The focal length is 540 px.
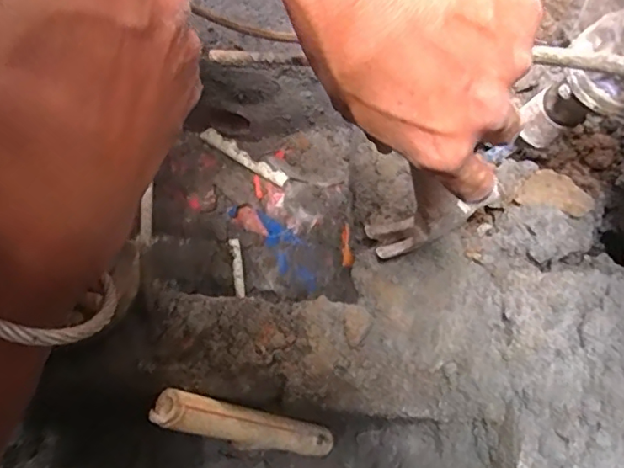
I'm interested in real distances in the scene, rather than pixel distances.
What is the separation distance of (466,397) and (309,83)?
21.69 inches

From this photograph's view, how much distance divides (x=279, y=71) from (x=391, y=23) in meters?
0.657

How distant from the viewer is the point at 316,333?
487mm

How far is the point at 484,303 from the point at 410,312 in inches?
2.70

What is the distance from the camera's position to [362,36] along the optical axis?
196mm

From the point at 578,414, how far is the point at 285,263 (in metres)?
0.544

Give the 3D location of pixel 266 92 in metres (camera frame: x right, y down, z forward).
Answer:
(-0.074, -0.229, 0.870)

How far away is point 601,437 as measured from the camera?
401 millimetres

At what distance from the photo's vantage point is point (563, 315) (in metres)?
0.448

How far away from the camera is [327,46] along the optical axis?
0.662 feet

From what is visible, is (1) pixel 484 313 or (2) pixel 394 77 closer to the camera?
(2) pixel 394 77

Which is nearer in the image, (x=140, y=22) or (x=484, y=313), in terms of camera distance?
(x=140, y=22)

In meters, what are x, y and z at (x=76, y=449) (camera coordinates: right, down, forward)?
(-0.291, 0.265, 0.663)

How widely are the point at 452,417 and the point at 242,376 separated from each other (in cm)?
18.9

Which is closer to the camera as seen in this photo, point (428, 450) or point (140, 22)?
point (140, 22)

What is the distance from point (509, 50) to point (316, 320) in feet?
1.086

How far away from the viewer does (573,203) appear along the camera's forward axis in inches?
21.04

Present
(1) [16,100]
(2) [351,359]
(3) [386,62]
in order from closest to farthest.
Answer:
(1) [16,100] < (3) [386,62] < (2) [351,359]

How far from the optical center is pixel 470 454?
0.496m

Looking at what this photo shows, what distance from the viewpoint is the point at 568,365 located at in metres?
0.428

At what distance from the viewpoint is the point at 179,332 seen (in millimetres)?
493

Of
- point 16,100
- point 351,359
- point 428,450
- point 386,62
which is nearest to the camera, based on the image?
point 16,100

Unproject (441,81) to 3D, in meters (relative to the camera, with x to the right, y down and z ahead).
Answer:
(0.049, -0.058, 0.205)
